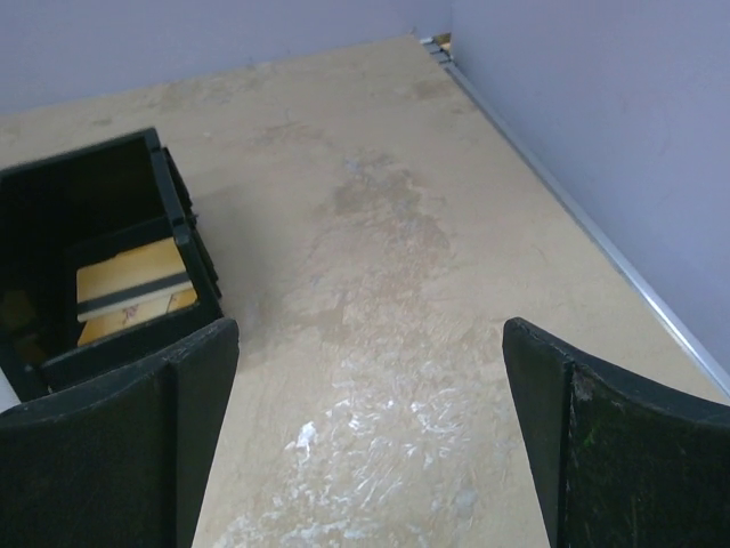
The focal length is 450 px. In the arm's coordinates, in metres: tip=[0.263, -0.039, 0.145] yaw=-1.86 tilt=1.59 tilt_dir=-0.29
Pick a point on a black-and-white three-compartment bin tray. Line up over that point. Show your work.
Black-and-white three-compartment bin tray: pixel (183, 228)
Spot straight below the gripper: (388, 461)
Offset right in the picture ≈ -0.118 m
Offset up in the picture ≈ 0.113 m
Picture right, in the arm's axes = (cos(yaw), sin(yaw)) = (cos(-1.86), sin(-1.86)) = (-0.285, -0.958)
Picture up, in the arm's axes = (-sin(yaw), cos(yaw)) = (0.958, -0.285)
Move = offset right · picture right + offset up · picture up = -0.118 · (-0.285, -0.958) + 0.113 · (0.958, -0.285) = (0.142, 0.081) m
Goal = tip + move = (0.263, -0.039) + (0.142, 0.081) = (0.405, 0.042) m
Length of the move = √(0.142² + 0.081²) = 0.163 m
Already lined up (within 0.02 m)? 0.163 ≥ 0.02, so no
